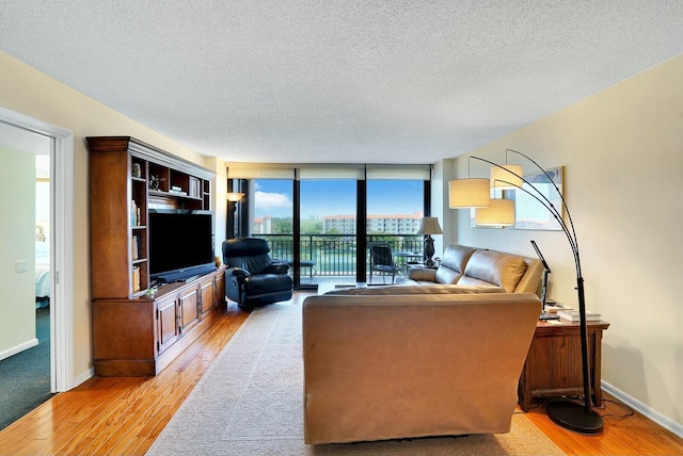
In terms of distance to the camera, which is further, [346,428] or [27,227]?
[27,227]

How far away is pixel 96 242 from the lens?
8.80 ft

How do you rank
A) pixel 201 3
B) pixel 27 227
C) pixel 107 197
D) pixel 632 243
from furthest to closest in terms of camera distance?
pixel 27 227 → pixel 107 197 → pixel 632 243 → pixel 201 3

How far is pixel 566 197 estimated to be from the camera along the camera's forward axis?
2.91 m

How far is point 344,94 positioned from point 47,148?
125 inches

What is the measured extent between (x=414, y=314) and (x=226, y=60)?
1.97 m

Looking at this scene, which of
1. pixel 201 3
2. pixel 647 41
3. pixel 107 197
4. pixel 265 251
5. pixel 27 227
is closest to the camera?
pixel 201 3

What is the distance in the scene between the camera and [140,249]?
3.01 meters

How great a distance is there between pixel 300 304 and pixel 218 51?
3801 mm

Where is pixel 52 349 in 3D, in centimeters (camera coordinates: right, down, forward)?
(-225, 95, 245)

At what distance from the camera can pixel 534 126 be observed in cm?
334

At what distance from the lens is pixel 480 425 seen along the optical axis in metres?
1.81

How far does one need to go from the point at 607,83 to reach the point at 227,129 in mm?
3561

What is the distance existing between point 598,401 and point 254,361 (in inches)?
109

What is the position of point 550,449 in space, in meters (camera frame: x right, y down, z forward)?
(1.22, 1.30, 1.84)

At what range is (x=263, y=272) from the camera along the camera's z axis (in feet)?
17.2

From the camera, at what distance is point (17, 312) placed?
3.17 meters

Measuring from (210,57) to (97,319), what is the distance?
2361mm

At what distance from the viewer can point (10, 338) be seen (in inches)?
122

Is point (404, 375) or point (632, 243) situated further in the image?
point (632, 243)

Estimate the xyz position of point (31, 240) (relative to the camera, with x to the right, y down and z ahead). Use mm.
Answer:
(-3314, 131, 3357)

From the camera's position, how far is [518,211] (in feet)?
11.7

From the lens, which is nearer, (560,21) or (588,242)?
(560,21)
